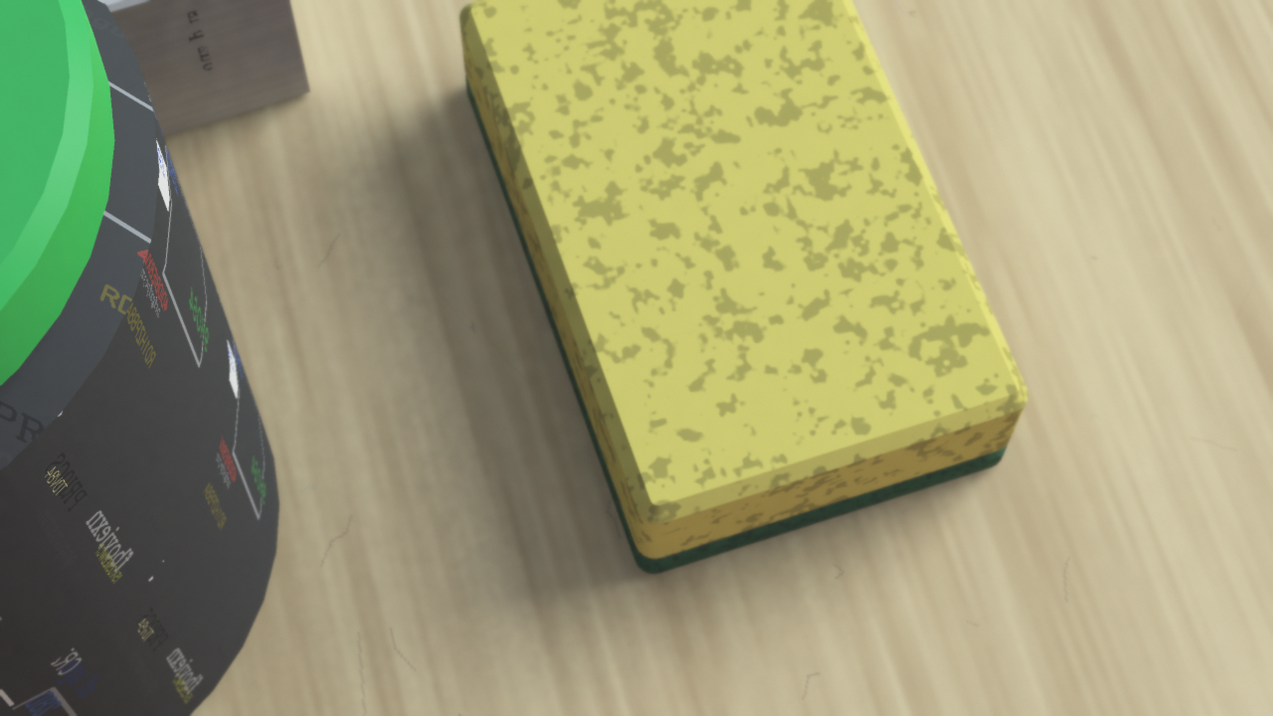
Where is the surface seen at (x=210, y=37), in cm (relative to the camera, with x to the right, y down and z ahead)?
(-6.7, -5.0, 35.1)

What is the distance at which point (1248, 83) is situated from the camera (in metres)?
0.379

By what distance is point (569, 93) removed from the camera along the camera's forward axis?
347 millimetres

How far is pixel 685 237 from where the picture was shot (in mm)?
337

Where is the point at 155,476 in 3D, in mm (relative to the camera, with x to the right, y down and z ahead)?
(-57, 14, 265)

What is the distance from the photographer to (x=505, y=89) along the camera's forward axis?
347 millimetres

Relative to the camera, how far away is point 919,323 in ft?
1.087

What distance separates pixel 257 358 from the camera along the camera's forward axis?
0.354 m

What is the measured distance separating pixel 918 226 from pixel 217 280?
113 millimetres

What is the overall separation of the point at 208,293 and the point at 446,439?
0.255 feet

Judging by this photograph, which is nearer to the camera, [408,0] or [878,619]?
[878,619]

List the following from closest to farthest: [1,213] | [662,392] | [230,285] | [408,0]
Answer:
[1,213]
[662,392]
[230,285]
[408,0]

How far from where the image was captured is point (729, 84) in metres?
0.348

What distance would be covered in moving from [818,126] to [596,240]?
0.131 feet

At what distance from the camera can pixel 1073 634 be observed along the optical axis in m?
0.337

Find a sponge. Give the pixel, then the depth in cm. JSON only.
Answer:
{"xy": [737, 262], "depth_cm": 33.5}

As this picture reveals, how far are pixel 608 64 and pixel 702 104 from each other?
1.6cm

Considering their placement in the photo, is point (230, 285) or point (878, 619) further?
point (230, 285)
